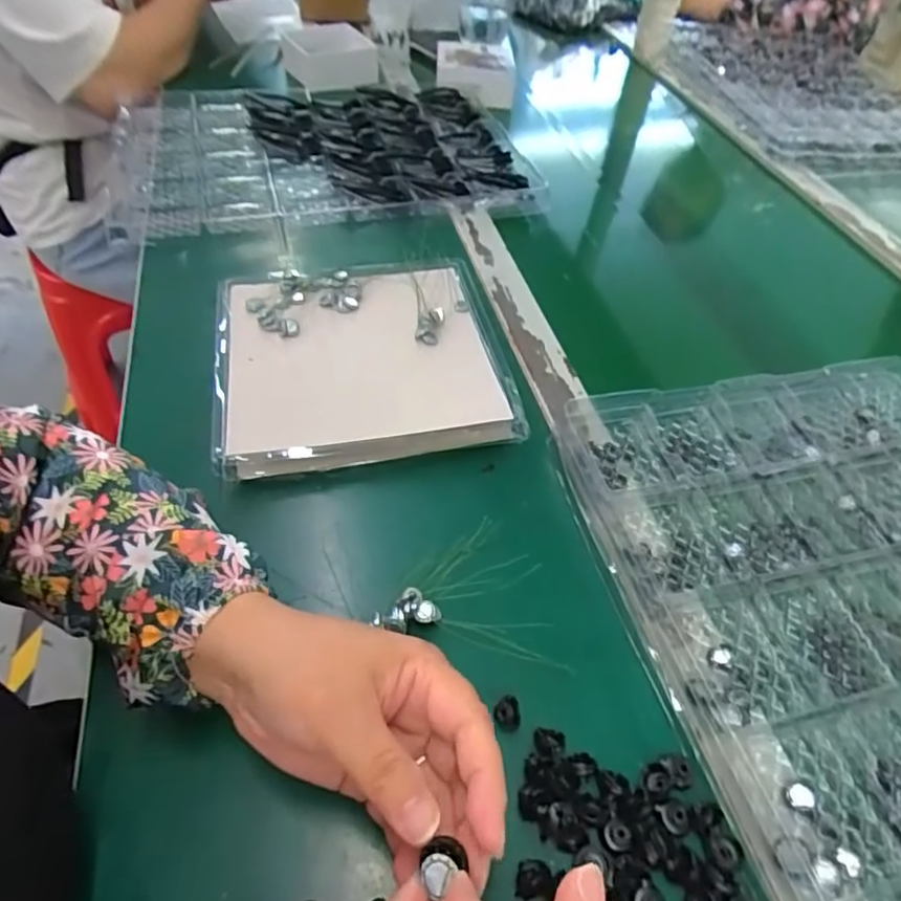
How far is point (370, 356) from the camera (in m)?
0.439
